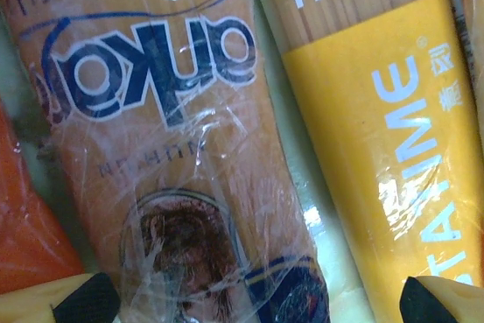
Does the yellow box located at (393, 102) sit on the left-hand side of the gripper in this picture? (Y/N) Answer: N
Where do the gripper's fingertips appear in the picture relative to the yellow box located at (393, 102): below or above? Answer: Below
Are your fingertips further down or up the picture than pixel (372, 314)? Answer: Up
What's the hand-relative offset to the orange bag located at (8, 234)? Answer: Left: 66 mm, up: 12 mm, back: 0 mm
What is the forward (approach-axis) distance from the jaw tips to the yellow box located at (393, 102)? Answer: 36 mm
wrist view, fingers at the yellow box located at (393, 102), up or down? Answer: Up
